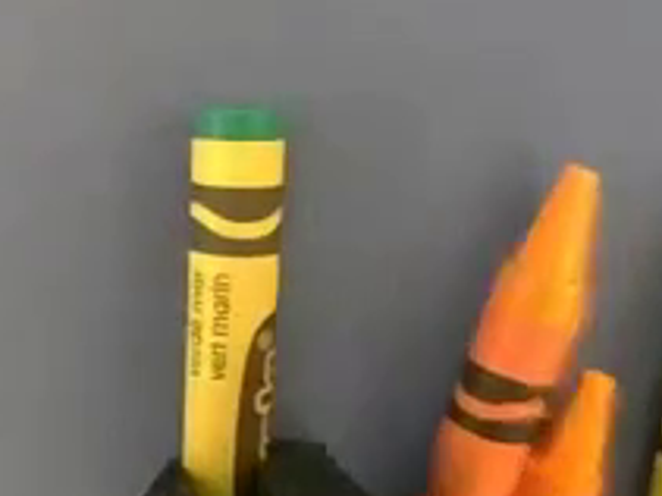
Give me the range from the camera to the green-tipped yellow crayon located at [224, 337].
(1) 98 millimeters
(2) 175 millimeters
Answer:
1
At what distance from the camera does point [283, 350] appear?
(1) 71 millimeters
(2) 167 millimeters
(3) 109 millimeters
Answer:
3
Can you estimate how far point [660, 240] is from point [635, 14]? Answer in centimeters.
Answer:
2.2 centimeters
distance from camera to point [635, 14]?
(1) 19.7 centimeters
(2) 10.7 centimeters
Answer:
2
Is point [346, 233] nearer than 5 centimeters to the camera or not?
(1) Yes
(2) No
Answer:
2
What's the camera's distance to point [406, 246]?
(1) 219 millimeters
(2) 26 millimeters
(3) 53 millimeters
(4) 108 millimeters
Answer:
4
